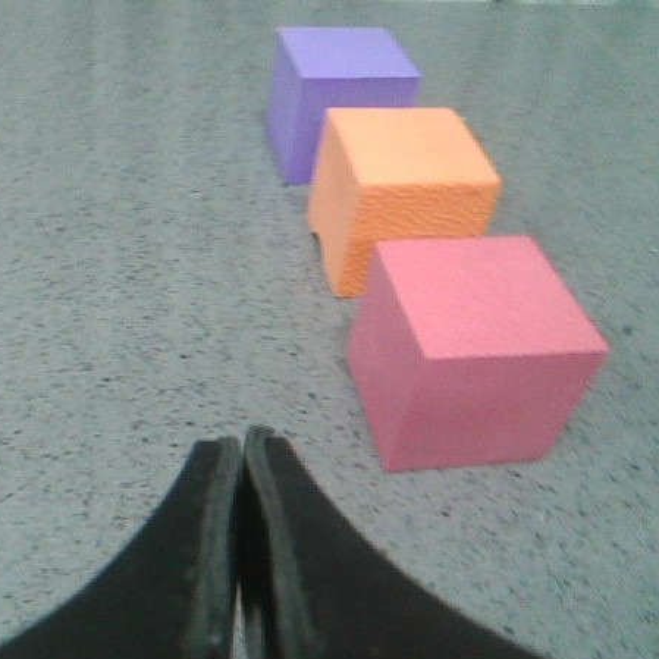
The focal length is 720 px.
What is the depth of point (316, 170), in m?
0.343
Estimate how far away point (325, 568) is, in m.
0.078
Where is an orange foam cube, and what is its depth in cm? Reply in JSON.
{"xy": [402, 172], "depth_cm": 28.6}
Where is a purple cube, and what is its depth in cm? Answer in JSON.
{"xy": [328, 66], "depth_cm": 35.4}
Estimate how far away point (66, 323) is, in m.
0.295
